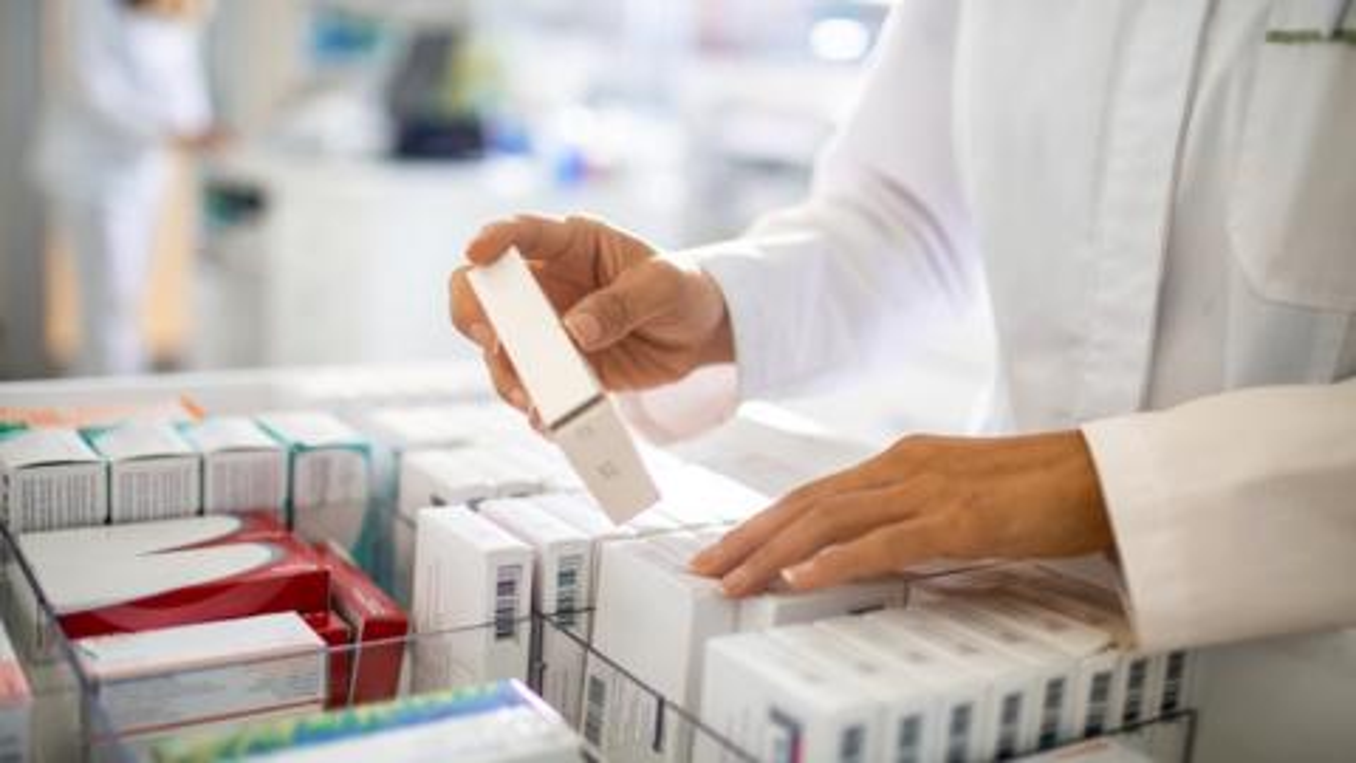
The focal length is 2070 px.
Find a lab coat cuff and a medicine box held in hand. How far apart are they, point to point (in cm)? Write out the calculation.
Lab coat cuff: pixel (1145, 532), depth ≈ 91.4 cm
Medicine box held in hand: pixel (563, 388), depth ≈ 92.1 cm
Gap across the image ≈ 26.5 cm
Depth gap = 92.1 - 91.4 = 0.7 cm
Distance = sqrt(gap across the image^2 + depth gap^2) = sqrt(26.5^2 + 0.7^2) = 26.5 cm
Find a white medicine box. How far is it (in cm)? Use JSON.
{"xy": [148, 470], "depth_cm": 105.7}
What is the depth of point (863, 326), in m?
1.269
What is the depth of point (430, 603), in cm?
100.2
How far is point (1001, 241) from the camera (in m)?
1.165
